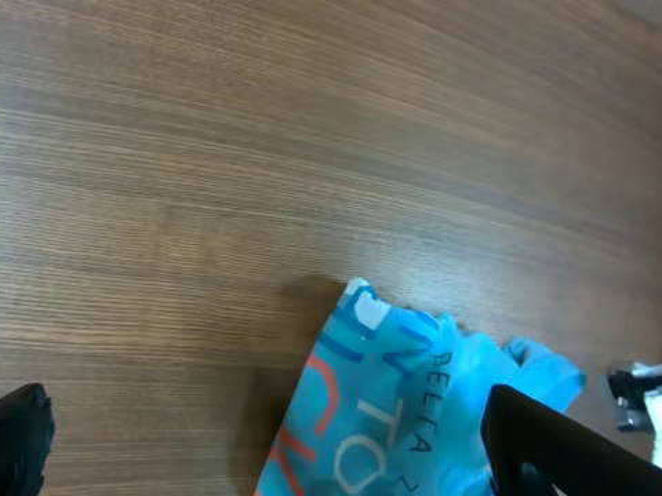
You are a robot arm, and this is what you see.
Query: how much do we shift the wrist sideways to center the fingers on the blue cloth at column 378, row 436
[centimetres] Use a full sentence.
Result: The side offset from the fingertips to the blue cloth at column 378, row 436 works out to 7.6 centimetres right.
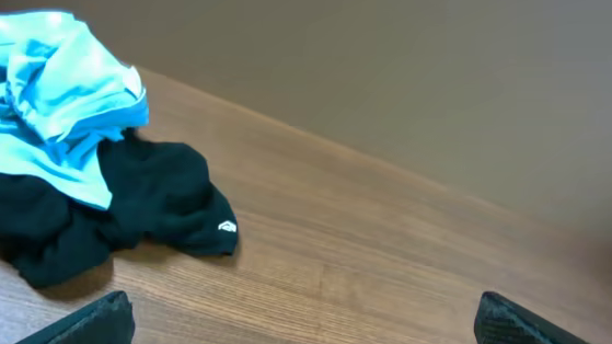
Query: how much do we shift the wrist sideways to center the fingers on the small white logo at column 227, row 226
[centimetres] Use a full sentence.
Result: The side offset from the fingertips to the small white logo at column 227, row 226 works out to 8.1 centimetres left.
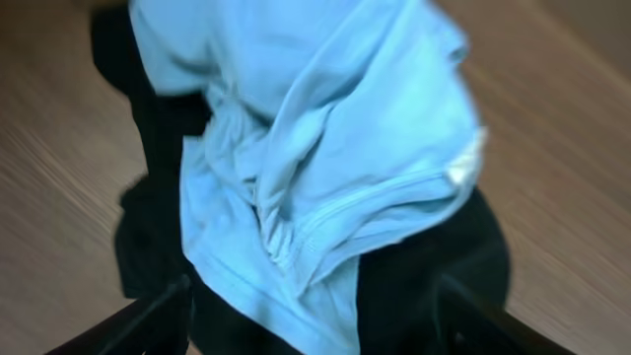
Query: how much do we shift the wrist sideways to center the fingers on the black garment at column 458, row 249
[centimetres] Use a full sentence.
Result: The side offset from the fingertips to the black garment at column 458, row 249 works out to 9.6 centimetres right.
